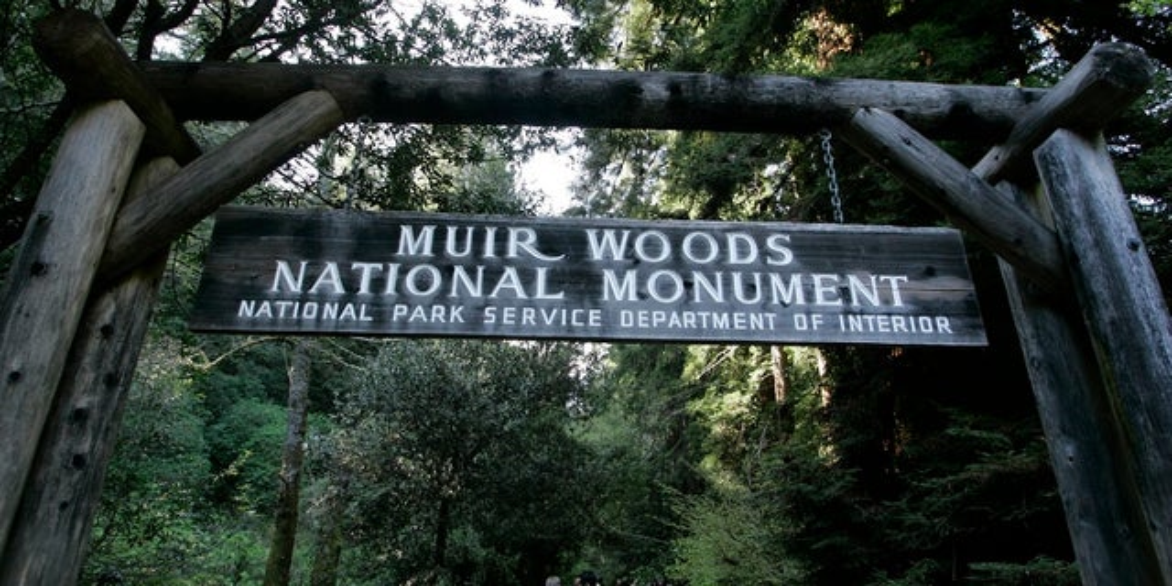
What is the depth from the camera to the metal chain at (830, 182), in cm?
266.2
